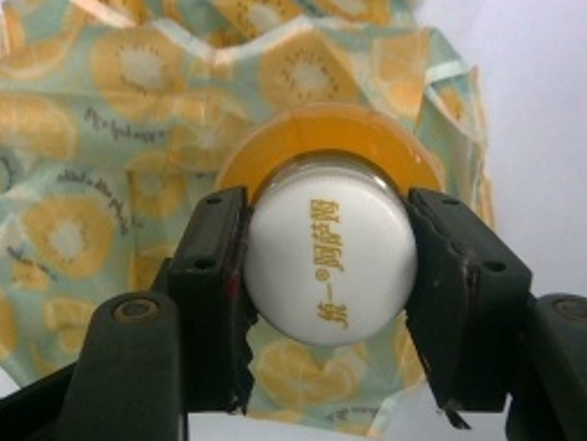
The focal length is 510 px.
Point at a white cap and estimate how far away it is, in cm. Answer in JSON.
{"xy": [330, 268], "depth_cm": 9.2}
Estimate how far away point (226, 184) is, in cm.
13.0
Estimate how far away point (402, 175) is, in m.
0.116
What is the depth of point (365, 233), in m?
0.090
